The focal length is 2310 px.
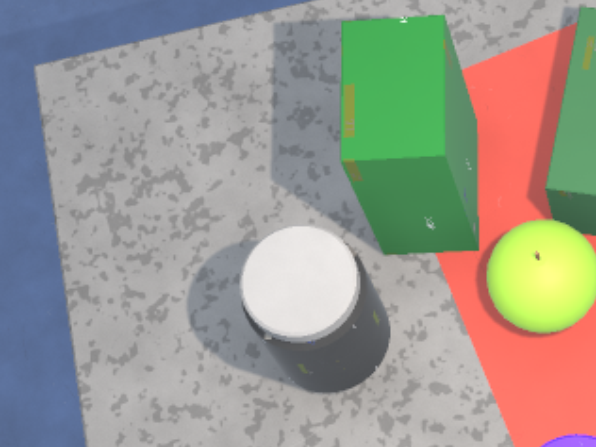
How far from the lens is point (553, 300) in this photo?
139.4cm

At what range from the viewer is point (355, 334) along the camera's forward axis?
1385mm

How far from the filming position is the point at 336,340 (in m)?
1.37

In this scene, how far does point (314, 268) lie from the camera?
1.37 meters

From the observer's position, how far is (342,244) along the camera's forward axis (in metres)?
1.37

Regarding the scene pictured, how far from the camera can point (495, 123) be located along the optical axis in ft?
4.93

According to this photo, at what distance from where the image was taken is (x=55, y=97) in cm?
157.2

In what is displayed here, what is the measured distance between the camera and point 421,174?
1.35 m
